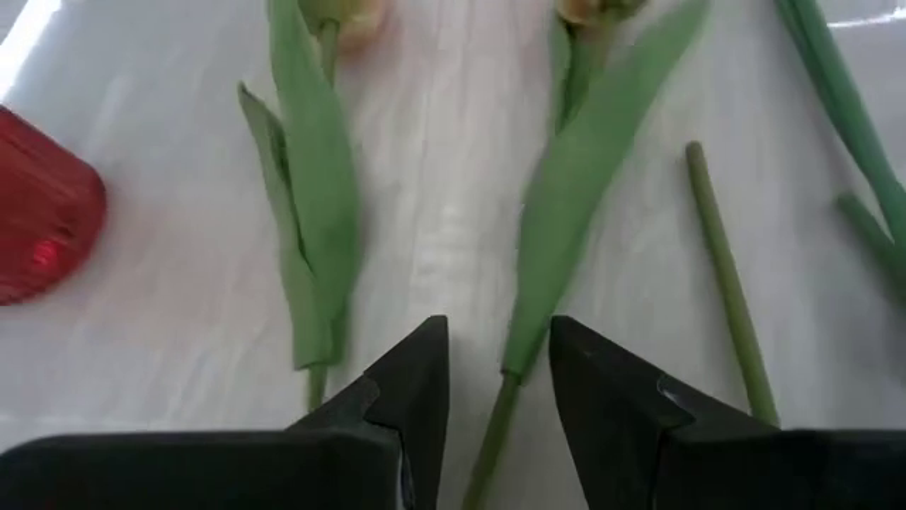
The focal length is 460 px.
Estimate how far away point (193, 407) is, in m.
0.112
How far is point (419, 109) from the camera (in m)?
0.138
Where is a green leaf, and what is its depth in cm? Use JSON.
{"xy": [589, 148], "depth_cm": 12.6}
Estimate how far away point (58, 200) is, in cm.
12.2
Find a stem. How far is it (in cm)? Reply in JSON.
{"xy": [709, 213], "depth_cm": 11.4}
